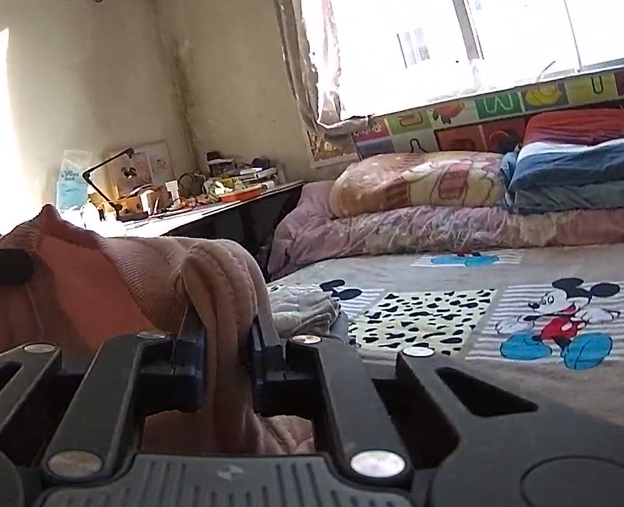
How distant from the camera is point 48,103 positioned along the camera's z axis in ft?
6.322

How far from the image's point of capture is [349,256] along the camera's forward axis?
1586mm

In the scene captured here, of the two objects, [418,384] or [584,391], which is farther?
[584,391]

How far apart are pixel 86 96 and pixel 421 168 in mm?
1508

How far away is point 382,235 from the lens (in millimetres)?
1528

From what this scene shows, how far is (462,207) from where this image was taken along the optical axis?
4.763 feet

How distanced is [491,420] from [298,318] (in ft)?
2.187

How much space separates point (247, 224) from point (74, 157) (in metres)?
0.876

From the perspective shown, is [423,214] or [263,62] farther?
[263,62]

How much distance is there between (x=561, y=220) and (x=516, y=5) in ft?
2.968

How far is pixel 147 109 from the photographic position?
2379 mm

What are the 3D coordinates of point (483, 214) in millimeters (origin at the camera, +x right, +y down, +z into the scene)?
(477, -98, 1376)

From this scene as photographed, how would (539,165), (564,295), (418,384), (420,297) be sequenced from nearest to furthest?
(418,384)
(564,295)
(420,297)
(539,165)

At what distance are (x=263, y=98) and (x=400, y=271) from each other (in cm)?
128.9

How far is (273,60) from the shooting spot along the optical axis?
2.177 metres

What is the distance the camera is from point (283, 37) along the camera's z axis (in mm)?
1916

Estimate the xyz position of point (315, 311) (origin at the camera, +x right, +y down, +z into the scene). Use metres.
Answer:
(0.006, 0.084, 0.742)

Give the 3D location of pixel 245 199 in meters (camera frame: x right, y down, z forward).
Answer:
(-0.255, -0.209, 1.980)

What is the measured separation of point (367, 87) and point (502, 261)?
102.6cm

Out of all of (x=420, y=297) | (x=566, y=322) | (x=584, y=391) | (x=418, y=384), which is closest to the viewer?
(x=418, y=384)

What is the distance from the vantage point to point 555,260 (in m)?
1.121

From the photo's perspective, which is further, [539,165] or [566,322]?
[539,165]

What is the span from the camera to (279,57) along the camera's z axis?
7.060 ft
